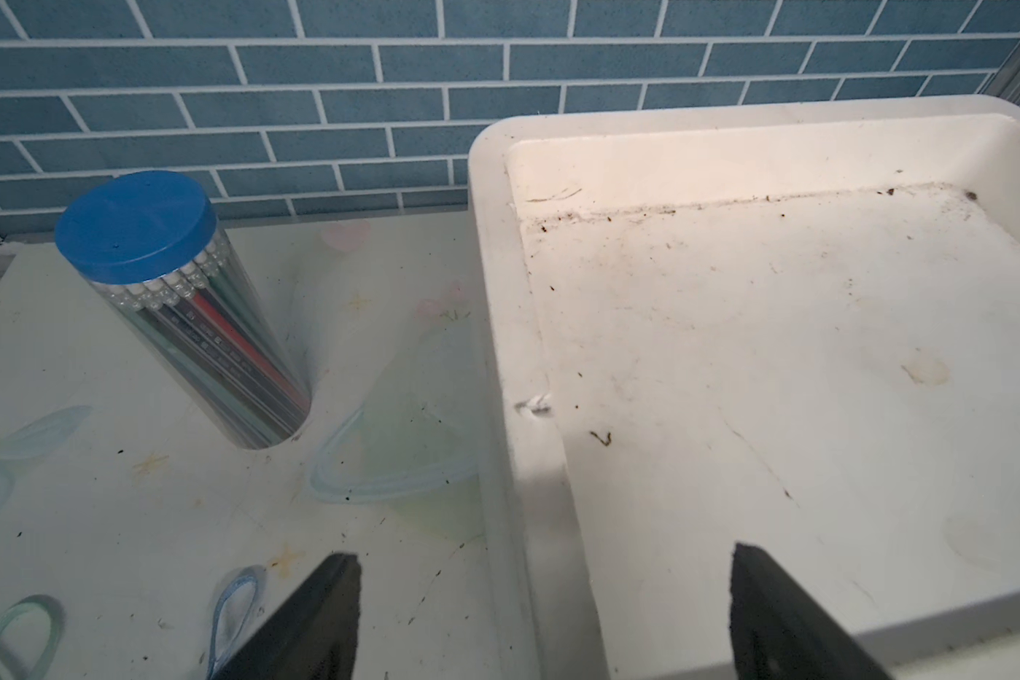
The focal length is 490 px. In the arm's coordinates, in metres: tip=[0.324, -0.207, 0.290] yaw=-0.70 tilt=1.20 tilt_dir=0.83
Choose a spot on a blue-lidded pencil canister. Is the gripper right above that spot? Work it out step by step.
Blue-lidded pencil canister: pixel (142, 239)
Going straight down, the gripper lands at: (534, 576)
Offset right in the picture ≈ -0.192 m
Offset up in the picture ≈ 0.153 m
Picture right, in the arm's axes = (cos(yaw), sin(yaw)) = (cos(-0.70), sin(-0.70)) = (0.765, -0.644)
Picture up, in the arm's axes = (-sin(yaw), cos(yaw)) = (0.644, 0.765)
Move = offset right × picture right + offset up × picture up = -0.192 × (0.765, -0.644) + 0.153 × (0.644, 0.765) = (-0.048, 0.241) m
New position = tip + move = (0.324, -0.207) + (-0.048, 0.241) = (0.276, 0.034) m
Distance to move = √((-0.048)² + 0.241²) = 0.246 m
Lined up (within 0.02 m)? 0.246 ≥ 0.02, so no
